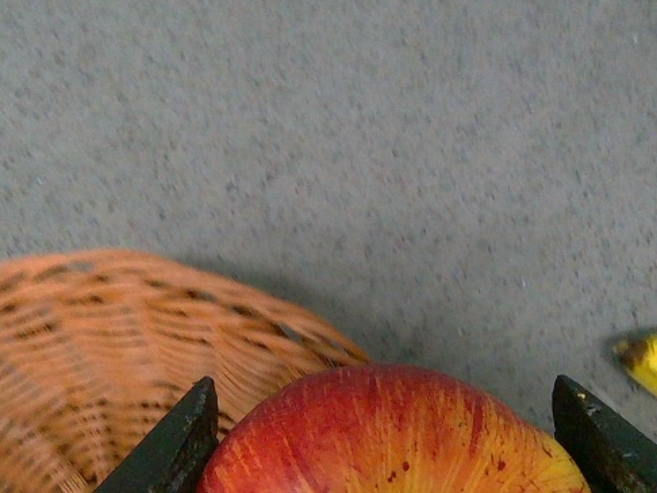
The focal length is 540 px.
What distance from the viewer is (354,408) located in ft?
0.241

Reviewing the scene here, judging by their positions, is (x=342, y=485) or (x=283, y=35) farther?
(x=283, y=35)

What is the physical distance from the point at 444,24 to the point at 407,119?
0.069m

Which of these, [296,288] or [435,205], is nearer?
[296,288]

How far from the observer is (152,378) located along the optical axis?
188 mm

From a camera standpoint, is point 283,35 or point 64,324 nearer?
point 64,324

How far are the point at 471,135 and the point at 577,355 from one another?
0.113 metres

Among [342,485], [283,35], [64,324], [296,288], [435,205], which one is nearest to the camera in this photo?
[342,485]

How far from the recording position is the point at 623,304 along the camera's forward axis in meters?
0.231

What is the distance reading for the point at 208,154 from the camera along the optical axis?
25.4cm

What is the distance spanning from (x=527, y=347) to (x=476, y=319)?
2.4 centimetres

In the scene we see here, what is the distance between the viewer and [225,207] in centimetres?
24.2

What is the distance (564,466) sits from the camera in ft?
0.245

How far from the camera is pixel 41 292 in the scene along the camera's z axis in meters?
0.158

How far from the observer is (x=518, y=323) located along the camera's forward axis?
22.5 cm

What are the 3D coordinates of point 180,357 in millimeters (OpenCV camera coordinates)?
(-49, 37, 177)

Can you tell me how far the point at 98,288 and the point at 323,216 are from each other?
108 millimetres

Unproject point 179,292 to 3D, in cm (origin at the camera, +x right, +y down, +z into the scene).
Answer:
(-4.5, 1.4, 16.1)

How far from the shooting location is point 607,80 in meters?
0.283

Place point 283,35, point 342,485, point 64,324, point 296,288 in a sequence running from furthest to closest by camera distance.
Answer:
point 283,35
point 296,288
point 64,324
point 342,485

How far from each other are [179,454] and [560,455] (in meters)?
0.055

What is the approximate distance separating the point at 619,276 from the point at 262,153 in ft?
0.556

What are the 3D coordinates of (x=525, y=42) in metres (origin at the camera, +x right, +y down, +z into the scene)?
(0.105, -0.109, 0.292)
